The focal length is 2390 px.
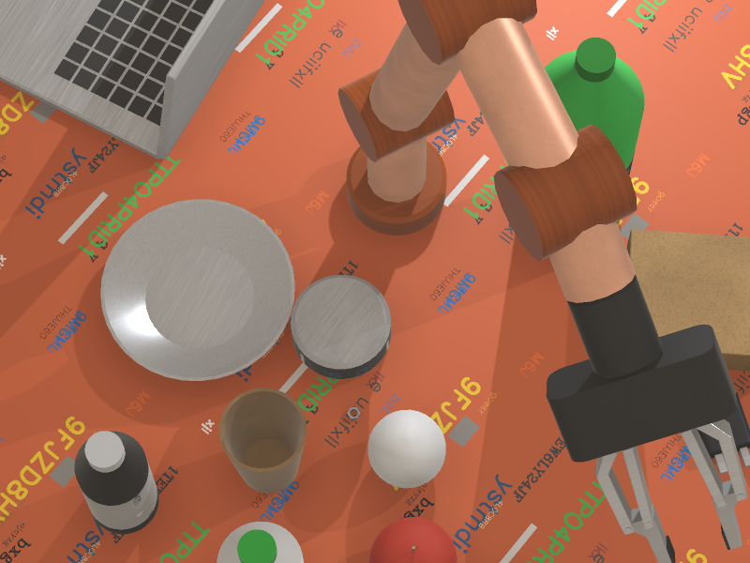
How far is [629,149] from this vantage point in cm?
189.2

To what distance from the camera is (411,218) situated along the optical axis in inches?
80.78

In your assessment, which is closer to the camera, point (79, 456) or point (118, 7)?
point (79, 456)

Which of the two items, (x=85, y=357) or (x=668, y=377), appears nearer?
(x=668, y=377)

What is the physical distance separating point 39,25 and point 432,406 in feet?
1.639

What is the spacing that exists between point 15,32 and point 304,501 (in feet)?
1.662

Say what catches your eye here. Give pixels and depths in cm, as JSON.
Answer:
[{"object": "plate", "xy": [197, 290], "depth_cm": 206.1}, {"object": "cup", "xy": [263, 437], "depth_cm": 200.9}]

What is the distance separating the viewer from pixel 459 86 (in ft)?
6.998

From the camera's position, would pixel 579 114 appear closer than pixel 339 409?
Yes

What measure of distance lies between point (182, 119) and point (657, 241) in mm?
424

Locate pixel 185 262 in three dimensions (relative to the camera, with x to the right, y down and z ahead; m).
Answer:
(-0.165, -0.017, 2.071)

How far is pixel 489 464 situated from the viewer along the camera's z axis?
6.585ft

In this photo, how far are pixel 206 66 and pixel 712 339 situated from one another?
606 mm

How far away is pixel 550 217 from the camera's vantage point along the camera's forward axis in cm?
155.7

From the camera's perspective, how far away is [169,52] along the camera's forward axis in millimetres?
2134

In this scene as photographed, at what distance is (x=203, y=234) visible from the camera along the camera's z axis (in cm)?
207.5

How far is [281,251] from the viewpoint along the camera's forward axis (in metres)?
2.052

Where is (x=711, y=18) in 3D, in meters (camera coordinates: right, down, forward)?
(0.303, -0.237, 2.155)
